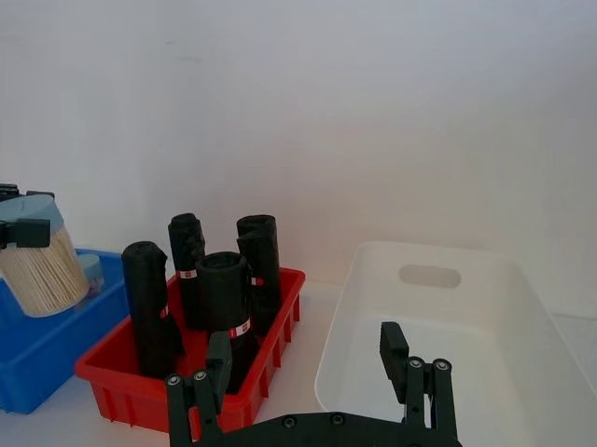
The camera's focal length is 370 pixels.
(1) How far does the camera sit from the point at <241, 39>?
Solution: Approx. 50.7 centimetres.
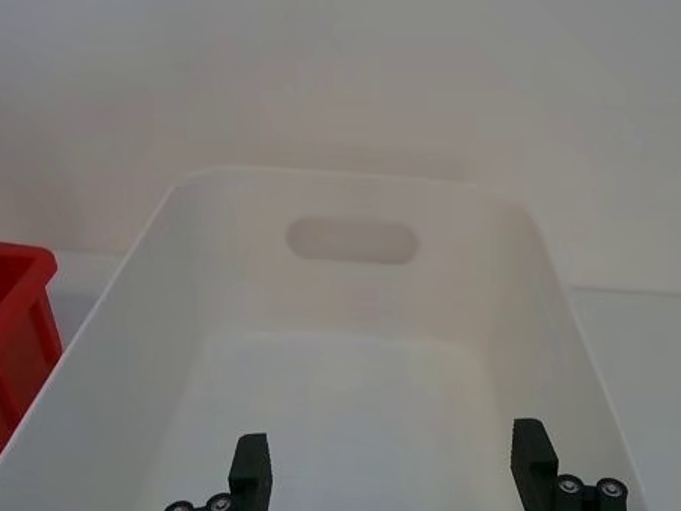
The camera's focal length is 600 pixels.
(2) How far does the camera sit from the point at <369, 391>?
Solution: Approx. 35.1 centimetres.
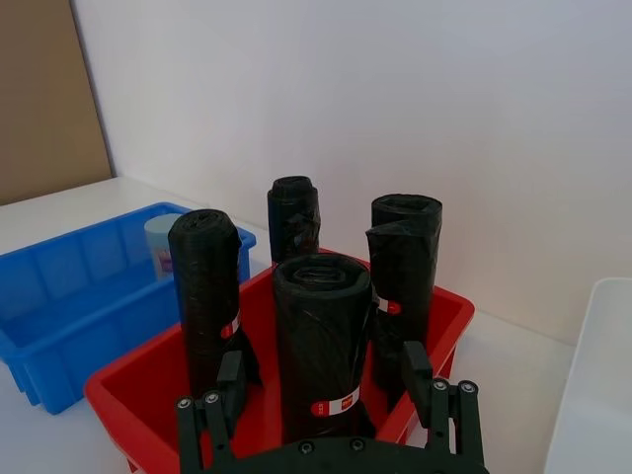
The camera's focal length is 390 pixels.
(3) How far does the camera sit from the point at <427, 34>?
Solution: Approx. 35.0 centimetres.
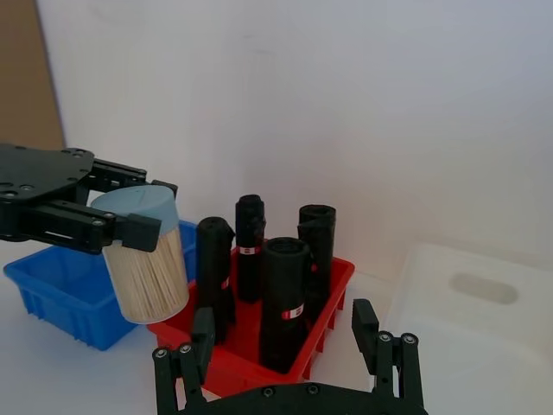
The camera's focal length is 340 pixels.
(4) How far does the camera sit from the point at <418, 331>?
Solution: Approx. 46.2 centimetres.
